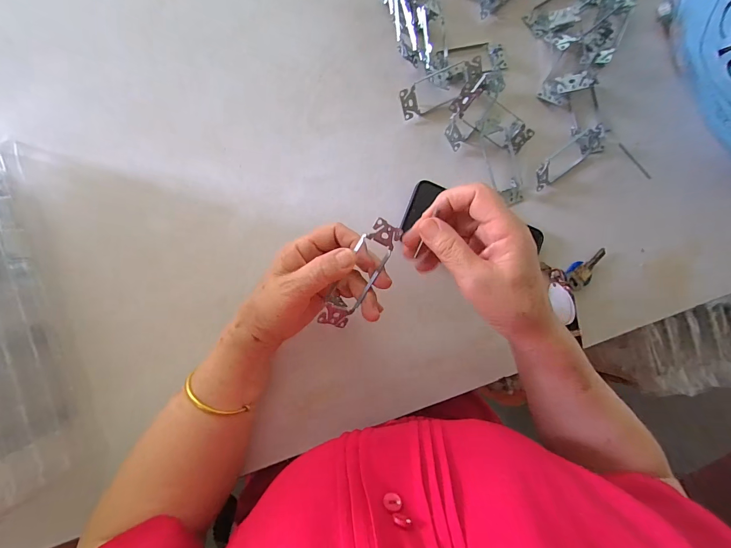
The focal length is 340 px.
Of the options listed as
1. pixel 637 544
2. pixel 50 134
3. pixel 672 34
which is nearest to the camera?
pixel 637 544

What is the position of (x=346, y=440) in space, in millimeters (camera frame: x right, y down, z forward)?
(-15, 133, 270)

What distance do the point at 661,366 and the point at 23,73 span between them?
114.6 cm

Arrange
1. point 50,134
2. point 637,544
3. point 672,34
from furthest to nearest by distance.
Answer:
point 672,34, point 50,134, point 637,544

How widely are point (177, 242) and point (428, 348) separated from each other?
1.007 ft

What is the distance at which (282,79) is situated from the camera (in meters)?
0.395

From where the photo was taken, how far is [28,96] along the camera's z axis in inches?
14.30

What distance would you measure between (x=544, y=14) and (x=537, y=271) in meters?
0.381

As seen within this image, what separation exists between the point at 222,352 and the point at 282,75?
318 mm

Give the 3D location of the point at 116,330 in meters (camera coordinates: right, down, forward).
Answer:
(-0.264, 0.060, 0.359)

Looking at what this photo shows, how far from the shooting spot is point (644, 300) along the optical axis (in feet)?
1.410

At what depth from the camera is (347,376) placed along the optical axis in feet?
1.245

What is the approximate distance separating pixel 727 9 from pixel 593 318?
0.367m

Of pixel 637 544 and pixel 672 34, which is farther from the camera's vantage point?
pixel 672 34

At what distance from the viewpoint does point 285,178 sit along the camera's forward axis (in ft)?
1.271

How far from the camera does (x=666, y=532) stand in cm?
20.7

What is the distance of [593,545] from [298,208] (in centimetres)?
36.6

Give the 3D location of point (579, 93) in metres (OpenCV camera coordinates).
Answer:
(0.274, -0.231, 0.432)

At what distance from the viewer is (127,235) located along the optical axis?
0.367m

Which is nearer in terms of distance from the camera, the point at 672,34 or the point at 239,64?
the point at 239,64

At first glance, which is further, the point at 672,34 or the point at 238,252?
the point at 672,34

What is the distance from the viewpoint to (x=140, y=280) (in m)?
0.367

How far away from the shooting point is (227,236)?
0.379 m
